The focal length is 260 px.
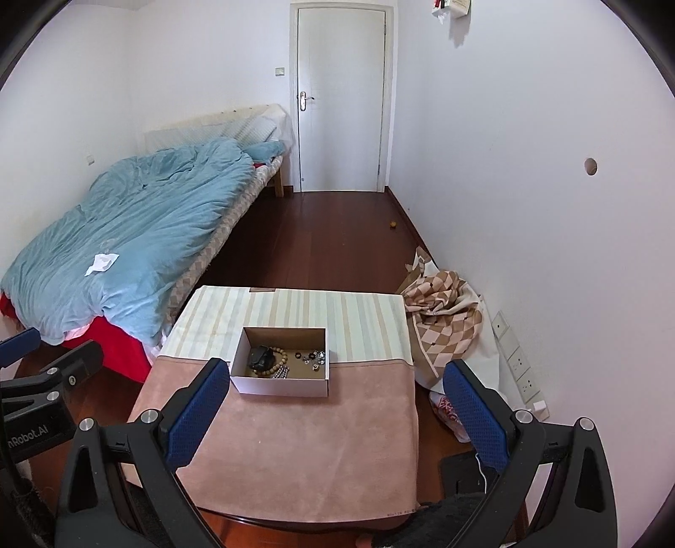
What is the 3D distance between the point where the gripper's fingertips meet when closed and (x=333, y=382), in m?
0.393

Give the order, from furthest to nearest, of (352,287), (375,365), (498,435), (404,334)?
(352,287), (404,334), (375,365), (498,435)

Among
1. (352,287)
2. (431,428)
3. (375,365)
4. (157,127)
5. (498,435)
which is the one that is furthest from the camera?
(157,127)

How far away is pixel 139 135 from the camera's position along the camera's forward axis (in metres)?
1.839

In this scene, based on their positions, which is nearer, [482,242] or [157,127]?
[482,242]

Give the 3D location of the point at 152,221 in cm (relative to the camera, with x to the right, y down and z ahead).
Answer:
(-69.6, -24.7, 78.9)

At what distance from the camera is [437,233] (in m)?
1.409

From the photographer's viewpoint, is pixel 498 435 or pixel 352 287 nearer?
pixel 498 435

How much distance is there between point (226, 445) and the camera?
1.225 ft

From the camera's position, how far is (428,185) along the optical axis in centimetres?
146.6

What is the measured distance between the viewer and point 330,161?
235.2 cm

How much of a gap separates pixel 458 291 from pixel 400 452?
839 millimetres

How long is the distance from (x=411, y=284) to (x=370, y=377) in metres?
0.690

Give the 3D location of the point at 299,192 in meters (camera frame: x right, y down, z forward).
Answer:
(-0.368, -0.973, 2.546)

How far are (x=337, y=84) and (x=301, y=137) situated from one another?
0.633 meters

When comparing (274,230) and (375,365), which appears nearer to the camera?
(375,365)

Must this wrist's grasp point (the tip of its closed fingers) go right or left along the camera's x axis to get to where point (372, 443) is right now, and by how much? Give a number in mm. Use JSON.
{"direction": "right", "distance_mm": 64}

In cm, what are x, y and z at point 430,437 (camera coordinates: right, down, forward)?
(33.8, 53.8, 76.9)

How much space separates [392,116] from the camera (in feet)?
6.685

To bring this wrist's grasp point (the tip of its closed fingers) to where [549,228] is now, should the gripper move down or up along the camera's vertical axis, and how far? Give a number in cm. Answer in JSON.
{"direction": "up", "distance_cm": 20.3}

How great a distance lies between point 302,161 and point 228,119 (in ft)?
2.813

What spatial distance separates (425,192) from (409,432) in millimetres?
1510

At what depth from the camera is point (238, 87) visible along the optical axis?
1757 millimetres

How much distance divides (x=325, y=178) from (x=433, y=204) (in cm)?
140.1

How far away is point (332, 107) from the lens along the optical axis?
199.0 centimetres

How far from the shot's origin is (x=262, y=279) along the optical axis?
145.1cm

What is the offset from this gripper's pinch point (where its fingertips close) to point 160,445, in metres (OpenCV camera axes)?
(-0.055, 0.013, -0.074)
